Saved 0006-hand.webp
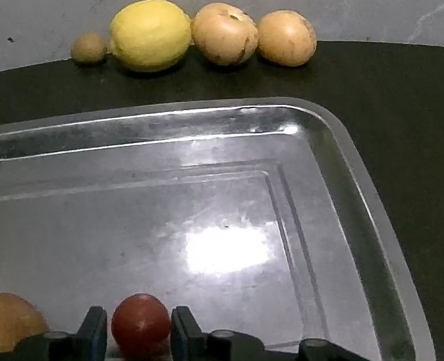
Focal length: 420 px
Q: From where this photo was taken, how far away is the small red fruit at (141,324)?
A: Approx. 0.147 m
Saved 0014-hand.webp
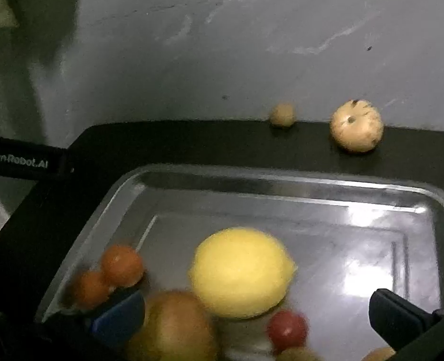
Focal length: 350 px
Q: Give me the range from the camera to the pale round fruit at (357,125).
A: Approx. 0.299 m
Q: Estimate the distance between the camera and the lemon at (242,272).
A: Approx. 0.200 m
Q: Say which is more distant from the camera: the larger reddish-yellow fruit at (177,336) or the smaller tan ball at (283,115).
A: The smaller tan ball
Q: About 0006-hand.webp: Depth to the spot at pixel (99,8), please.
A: Approx. 0.307 m
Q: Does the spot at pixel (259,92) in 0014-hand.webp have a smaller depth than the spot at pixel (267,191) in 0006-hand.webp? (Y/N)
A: N
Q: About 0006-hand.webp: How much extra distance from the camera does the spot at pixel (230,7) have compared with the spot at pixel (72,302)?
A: Approx. 0.111 m
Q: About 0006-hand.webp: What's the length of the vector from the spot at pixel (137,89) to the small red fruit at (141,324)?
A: Approx. 0.197 m
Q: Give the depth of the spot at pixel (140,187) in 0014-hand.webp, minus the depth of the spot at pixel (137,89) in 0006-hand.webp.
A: 0.050 m
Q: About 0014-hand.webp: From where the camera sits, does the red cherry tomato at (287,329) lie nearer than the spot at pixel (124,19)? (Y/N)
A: Y
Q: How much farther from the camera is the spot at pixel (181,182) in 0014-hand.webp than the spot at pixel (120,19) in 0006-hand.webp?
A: 0.061 m
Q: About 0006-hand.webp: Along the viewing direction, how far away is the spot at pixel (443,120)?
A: Approx. 0.299 m
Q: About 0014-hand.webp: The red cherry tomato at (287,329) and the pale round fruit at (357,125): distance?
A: Approx. 0.192 m
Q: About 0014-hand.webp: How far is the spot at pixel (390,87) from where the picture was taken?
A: Approx. 0.322 m
